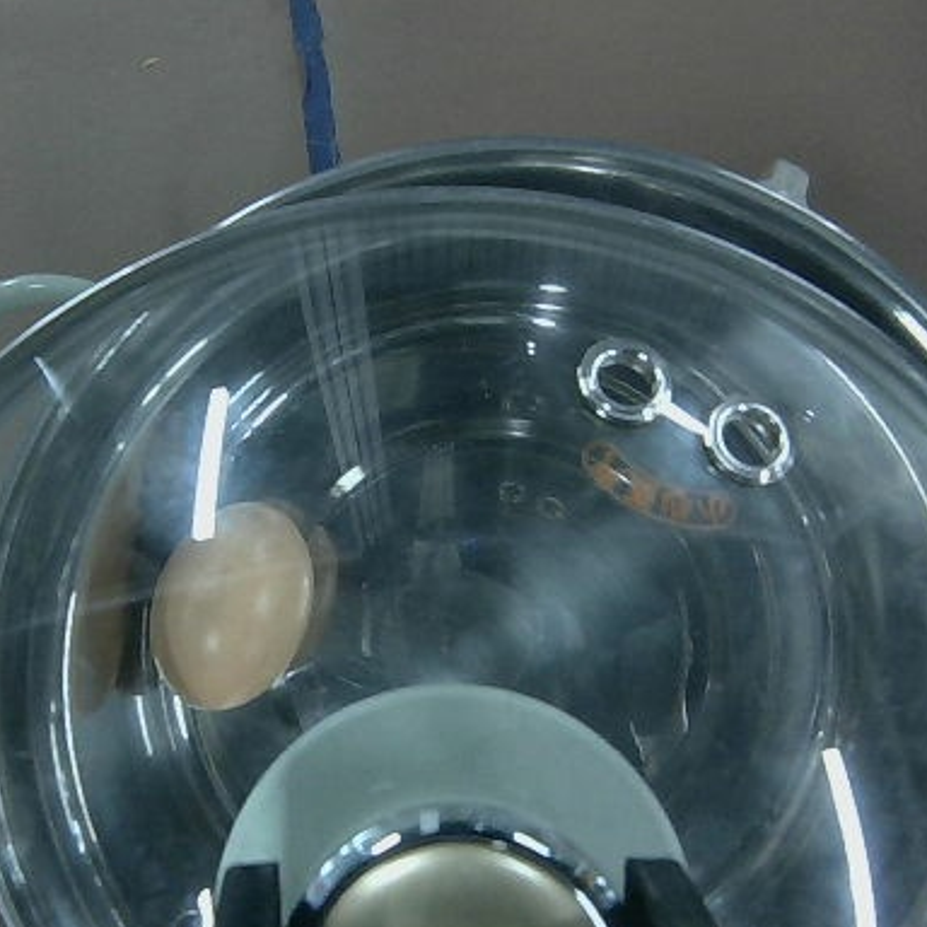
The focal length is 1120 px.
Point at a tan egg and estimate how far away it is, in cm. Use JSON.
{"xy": [235, 590], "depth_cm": 26.0}
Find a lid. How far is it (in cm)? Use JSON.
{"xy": [257, 481], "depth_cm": 24.6}
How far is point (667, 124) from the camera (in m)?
0.364
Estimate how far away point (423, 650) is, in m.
0.274
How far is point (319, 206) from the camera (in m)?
0.200
